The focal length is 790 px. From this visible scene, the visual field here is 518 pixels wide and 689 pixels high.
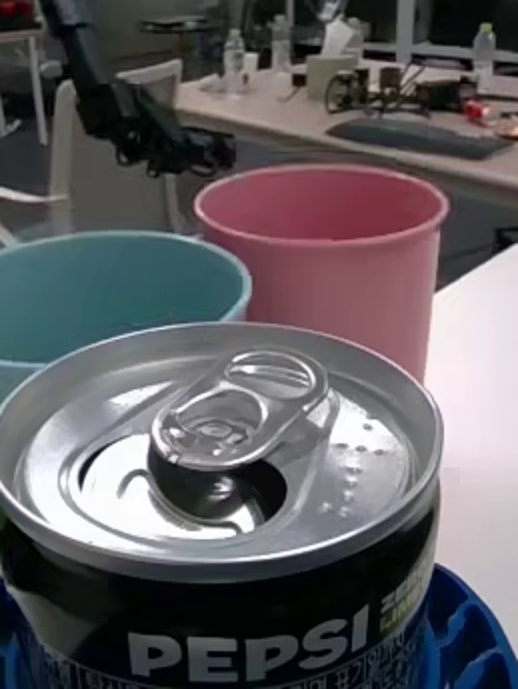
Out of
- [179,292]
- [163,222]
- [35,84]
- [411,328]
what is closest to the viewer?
[179,292]

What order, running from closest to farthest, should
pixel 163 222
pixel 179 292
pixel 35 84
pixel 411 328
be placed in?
pixel 179 292 → pixel 411 328 → pixel 163 222 → pixel 35 84

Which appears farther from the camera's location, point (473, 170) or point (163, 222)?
point (163, 222)

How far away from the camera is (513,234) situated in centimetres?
330.6

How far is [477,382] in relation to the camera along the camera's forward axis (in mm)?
732

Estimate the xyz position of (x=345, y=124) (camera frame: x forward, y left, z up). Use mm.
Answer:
(1969, -217, 557)

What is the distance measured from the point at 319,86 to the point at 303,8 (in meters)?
5.730

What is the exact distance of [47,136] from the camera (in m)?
5.273

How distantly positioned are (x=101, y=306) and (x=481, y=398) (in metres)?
0.383

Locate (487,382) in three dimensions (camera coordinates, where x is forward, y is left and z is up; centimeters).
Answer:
(73.1, -20.9, -3.4)

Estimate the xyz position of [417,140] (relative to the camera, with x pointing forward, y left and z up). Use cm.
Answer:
(183.8, -37.1, 48.1)

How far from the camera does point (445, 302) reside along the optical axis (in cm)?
87.3

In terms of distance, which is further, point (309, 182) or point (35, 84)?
point (35, 84)

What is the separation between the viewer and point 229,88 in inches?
98.89

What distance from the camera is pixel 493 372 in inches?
29.35

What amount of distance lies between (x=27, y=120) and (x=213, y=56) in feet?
7.012

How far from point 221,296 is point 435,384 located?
0.355 meters

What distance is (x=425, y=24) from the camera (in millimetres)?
7302

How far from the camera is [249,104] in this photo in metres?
2.352

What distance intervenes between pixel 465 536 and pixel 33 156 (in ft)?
15.388

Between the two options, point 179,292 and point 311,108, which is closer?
point 179,292

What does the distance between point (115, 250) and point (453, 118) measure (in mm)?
1859

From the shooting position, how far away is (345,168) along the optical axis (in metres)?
0.576
